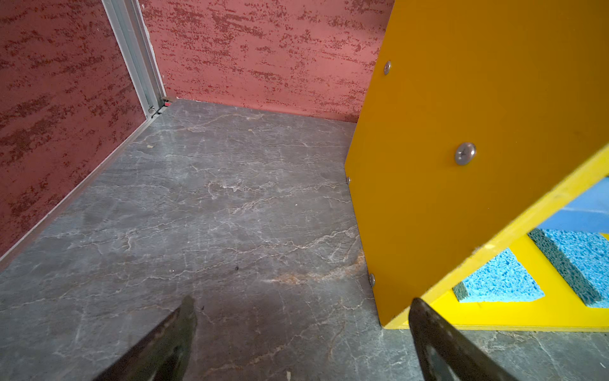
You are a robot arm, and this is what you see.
20 centimetres: is the surface at <244, 13> farther than that from the camera? Answer in JSON.
Answer: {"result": true}
What's the camera depth reading for the surface at <505, 186>? [cm] Answer in JSON.
Answer: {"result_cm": 8.6}
How far is the surface at <321, 196> beyond the surface at <391, 21> as seen from the camera? [cm] Answer in JSON.
Answer: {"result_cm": 7.5}
Does the camera see the blue sponge at <497, 280> at a greater distance than the surface at <454, 49>? Answer in JSON.
Answer: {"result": true}
Which has the lower depth value, the surface at <150, 212> or the surface at <441, 365>? Answer in JSON.
Answer: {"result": "surface at <441, 365>"}
